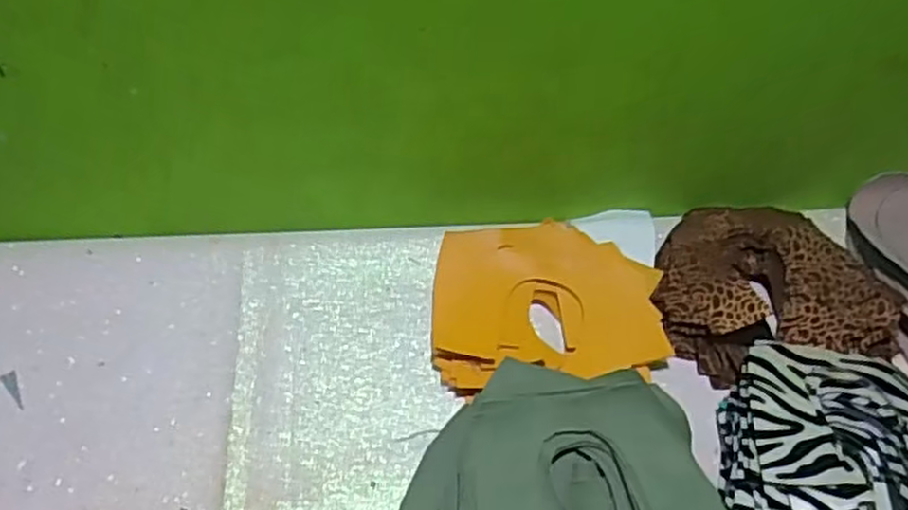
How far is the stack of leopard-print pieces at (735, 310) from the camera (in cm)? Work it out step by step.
Endpoints: (651, 299), (904, 299)
True size ≈ 21.9 cm
Size in pixels = 904 − 651 = 253 px
Focal length ≈ 750 px
Distance from the camera = focal length × true size ÷ size in pixels = 750 × 21.9 ÷ 253 = 64.9 cm
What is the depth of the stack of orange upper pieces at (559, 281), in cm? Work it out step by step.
Endpoints: (430, 347), (672, 347)
True size ≈ 20.0 cm
Size in pixels = 672 − 430 = 242 px
Distance from the camera = focal length × true size ÷ size in pixels = 750 × 20.0 ÷ 242 = 62.0 cm
